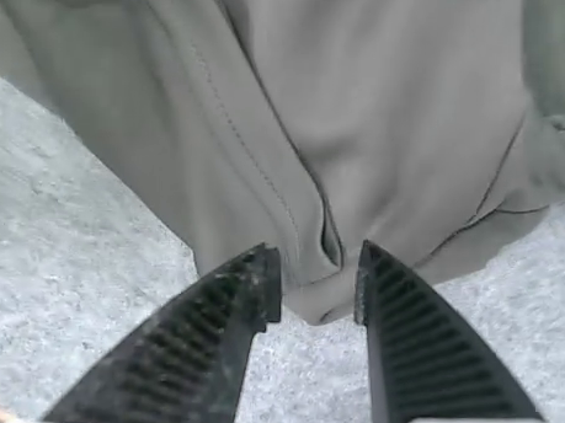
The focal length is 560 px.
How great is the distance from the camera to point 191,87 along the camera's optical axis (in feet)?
0.584

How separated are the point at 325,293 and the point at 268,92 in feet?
0.241

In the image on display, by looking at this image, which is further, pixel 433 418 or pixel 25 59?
pixel 25 59

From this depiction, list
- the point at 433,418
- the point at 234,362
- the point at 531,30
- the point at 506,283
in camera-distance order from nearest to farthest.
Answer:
the point at 433,418, the point at 234,362, the point at 531,30, the point at 506,283

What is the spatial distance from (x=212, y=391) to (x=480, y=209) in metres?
0.127

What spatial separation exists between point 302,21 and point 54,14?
0.076m

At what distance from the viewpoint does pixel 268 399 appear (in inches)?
8.98

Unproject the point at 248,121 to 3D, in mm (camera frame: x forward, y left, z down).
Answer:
(180, 11, -29)

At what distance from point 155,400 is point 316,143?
0.112 metres

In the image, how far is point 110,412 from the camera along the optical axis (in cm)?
8.4

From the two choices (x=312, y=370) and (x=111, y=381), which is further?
(x=312, y=370)

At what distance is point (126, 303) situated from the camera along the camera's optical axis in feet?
0.713

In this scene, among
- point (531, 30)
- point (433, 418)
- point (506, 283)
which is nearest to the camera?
point (433, 418)

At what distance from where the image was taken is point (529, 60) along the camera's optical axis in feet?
0.564

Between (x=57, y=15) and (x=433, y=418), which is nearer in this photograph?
(x=433, y=418)

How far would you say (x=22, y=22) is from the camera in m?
0.174

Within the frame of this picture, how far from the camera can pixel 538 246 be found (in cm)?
19.6

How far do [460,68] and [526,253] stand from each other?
2.85 inches

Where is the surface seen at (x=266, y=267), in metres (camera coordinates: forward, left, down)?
(0.129, 0.004, 0.013)

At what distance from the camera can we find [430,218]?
0.619 feet

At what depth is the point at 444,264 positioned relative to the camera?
20.0cm

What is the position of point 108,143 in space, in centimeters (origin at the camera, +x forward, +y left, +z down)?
(18.9, 5.8, -2.3)

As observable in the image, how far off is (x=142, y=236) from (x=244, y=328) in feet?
0.339
